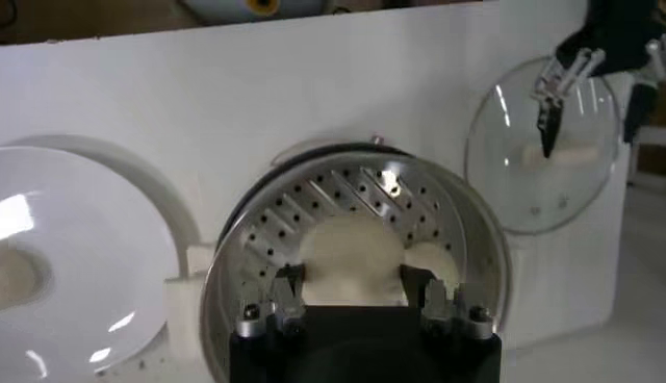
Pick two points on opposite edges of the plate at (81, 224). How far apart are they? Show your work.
True span ~ 18.4 cm
Opposite edges: (32, 265), (177, 265)
Apparent span = 177 - 32 = 145 px
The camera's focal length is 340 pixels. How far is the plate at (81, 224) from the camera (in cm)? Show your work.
Depth = focal length * true span / apparent span = 340 * 18.4 / 145 = 43.1 cm
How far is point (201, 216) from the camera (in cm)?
47.5
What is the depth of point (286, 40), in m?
0.445
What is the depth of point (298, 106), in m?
0.466
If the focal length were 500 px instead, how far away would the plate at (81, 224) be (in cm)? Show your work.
Depth = focal length * true span / apparent span = 500 * 18.4 / 145 = 63.4 cm
